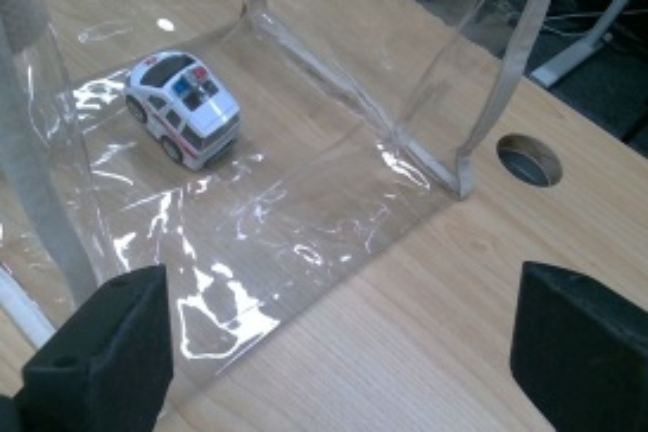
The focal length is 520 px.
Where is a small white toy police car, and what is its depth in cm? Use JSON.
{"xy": [186, 108], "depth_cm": 26.0}
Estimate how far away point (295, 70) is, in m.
0.354
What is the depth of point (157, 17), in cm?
35.5
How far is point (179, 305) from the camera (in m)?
0.248
